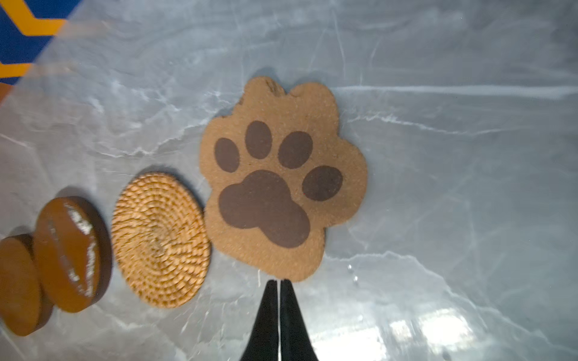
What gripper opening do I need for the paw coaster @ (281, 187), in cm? 11.8
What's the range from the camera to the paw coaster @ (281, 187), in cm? 13.4
